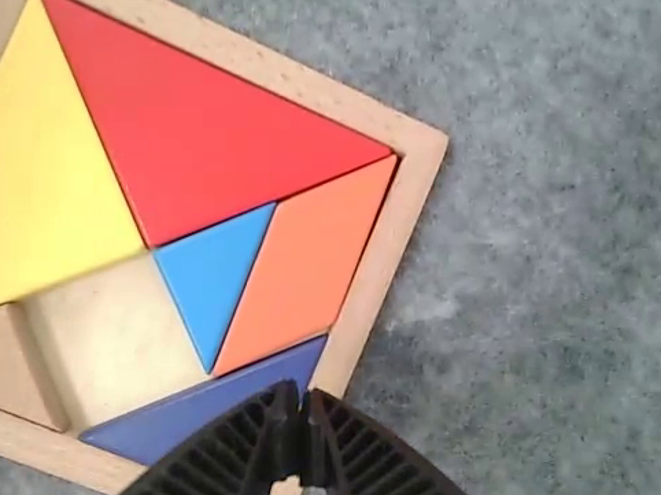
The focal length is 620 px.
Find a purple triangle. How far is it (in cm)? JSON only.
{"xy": [147, 433], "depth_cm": 15.7}
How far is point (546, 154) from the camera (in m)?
0.181
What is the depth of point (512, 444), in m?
0.180
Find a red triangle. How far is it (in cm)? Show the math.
Position in the image: (205, 147)
Endpoints: (142, 230), (217, 68)
Span in the image = √((217 − 142)² + (230 − 68)²) = 179 px
Physical span ≈ 4.5 cm
Depth = focal length × physical span ÷ span in the image = 620 × 4.5 ÷ 179 = 15.6 cm
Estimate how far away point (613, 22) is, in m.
0.184
